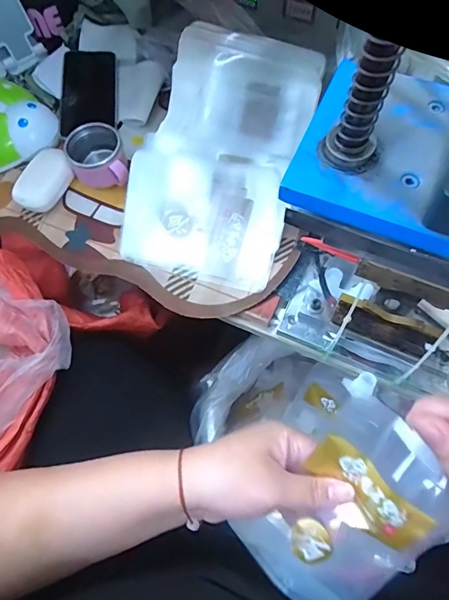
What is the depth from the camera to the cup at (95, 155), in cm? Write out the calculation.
Opposite edges: (95, 122), (95, 188)
True size across the line of sight ≈ 8.2 cm
Apparent size = 188 - 122 = 66 px
Focal length ≈ 400 px
Depth = focal length · true size / apparent size = 400 · 8.2 / 66 = 49.7 cm
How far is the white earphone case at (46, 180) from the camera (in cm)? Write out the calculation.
Opposite edges: (63, 151), (22, 208)
True size across the line of sight ≈ 8.9 cm
Apparent size = √((63 - 22)² + (208 - 151)²) = 70 px
Depth = focal length · true size / apparent size = 400 · 8.9 / 70 = 50.9 cm
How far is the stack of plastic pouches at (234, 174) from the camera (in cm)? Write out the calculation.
Opposite edges: (265, 37), (198, 280)
True size across the line of sight ≈ 30.4 cm
Apparent size = √((265 - 198)² + (280 - 37)²) = 252 px
Depth = focal length · true size / apparent size = 400 · 30.4 / 252 = 48.3 cm
